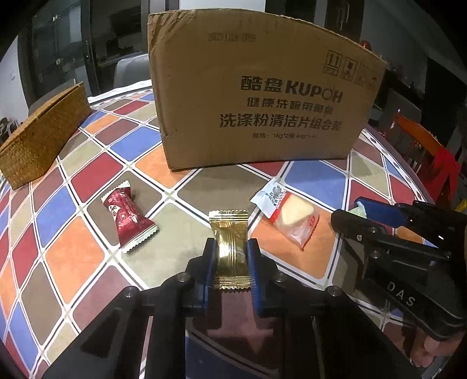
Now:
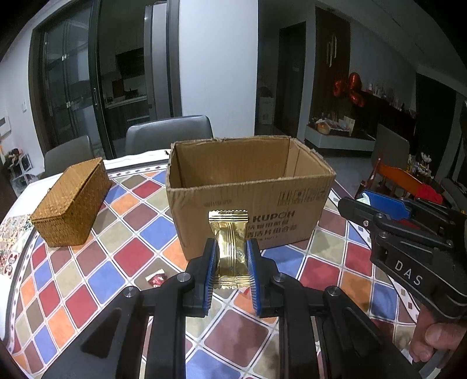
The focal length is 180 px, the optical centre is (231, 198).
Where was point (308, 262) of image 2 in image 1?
[353, 186]
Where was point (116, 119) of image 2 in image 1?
[110, 77]
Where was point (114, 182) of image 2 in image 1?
[95, 110]
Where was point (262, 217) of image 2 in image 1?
[301, 86]
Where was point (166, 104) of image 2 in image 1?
hidden
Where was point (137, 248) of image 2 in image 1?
[103, 165]
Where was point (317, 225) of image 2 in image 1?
[353, 147]
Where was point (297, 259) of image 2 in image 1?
[339, 179]
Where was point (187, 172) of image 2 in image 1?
hidden
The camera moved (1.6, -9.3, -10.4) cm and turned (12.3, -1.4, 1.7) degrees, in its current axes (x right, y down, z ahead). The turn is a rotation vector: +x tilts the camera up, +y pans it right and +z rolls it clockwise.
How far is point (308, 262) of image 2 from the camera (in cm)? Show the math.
In image 1: (353, 186)
Lens distortion: too large to triangulate
Depth: about 27.8 cm
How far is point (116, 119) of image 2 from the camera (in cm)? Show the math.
In image 1: (110, 77)
Lens distortion: too large to triangulate
Depth: about 261.9 cm
